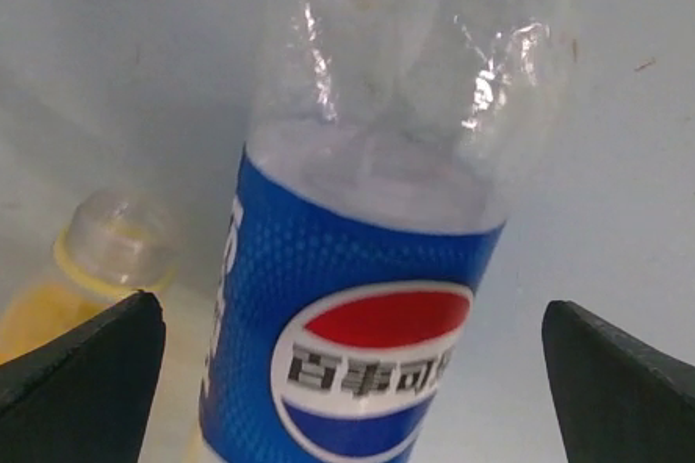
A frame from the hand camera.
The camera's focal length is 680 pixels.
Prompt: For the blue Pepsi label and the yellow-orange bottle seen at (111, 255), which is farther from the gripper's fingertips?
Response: yellow-orange bottle

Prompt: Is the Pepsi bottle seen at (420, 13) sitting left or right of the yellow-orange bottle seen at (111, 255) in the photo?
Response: right

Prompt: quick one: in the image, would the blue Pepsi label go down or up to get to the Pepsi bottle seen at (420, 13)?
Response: up

